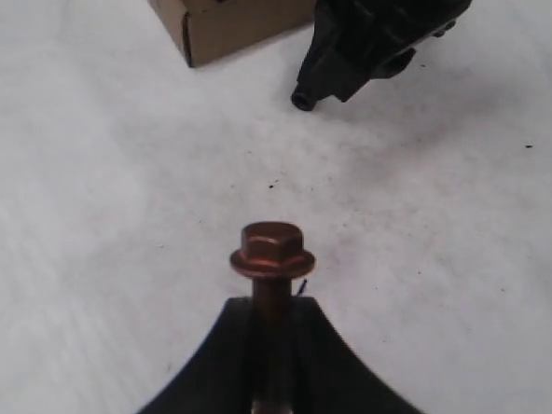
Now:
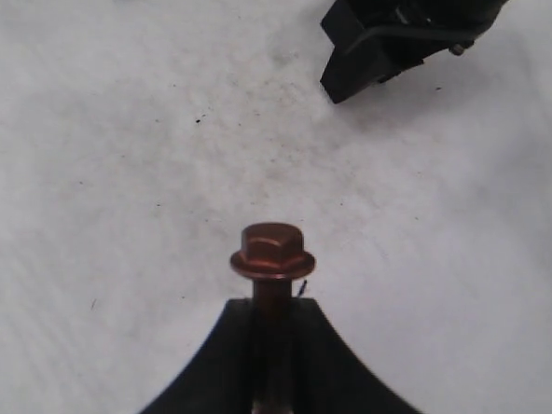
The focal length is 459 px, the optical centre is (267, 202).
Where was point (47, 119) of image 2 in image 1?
[133, 187]
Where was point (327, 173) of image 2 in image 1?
[403, 239]
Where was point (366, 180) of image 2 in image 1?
[446, 246]
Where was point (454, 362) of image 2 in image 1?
out of view
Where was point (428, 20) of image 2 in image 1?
moved
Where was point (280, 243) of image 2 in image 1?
moved
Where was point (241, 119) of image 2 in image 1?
[314, 183]
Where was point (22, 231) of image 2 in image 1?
[107, 294]
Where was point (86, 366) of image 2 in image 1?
out of view
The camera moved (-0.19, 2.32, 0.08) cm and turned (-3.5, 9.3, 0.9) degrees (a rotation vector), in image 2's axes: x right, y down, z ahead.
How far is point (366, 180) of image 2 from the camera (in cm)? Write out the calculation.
In image 1: (446, 246)
Lens distortion: small
Without the rotation = (446, 246) rotated by (3.5, -9.3, -0.9) degrees = (365, 214)
Disparity in y = 214 - 180 = 34 px
Pixels from centre = 214 - 202 = 12 px
Depth = (focal length * move down - pixels from centre * move ahead) / disparity = (459 * 2.32 - 12 * 0.08) / 34 = (1064.88 - 0.96) / 34 = 1063.92 / 34 = 31.3 cm
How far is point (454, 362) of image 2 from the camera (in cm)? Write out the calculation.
In image 1: out of view, so can't triangulate
Depth by eye: about 29.0 cm
